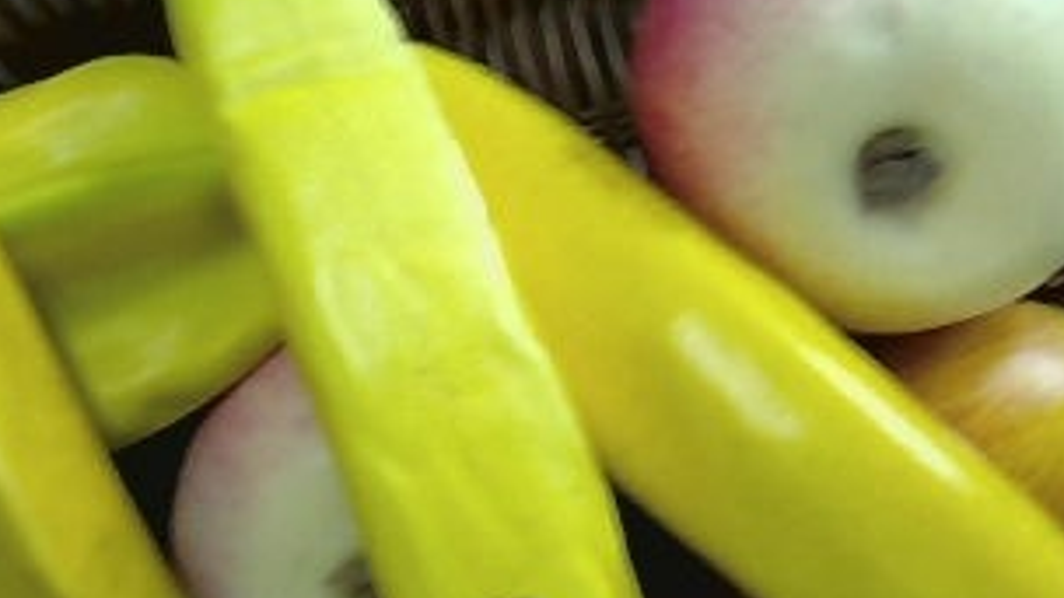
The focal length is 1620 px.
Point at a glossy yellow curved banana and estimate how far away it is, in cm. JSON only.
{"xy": [474, 480], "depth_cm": 21.9}
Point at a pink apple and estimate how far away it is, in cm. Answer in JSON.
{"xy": [887, 85], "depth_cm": 23.9}
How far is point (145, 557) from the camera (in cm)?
24.6
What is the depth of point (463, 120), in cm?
26.8
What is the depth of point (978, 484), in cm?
23.6
